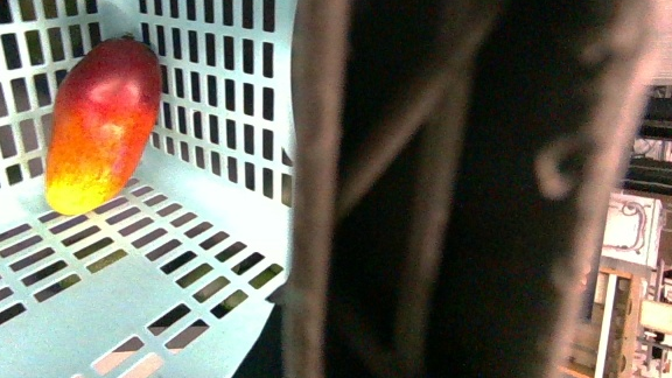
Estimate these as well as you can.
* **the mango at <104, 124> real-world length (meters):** 0.11
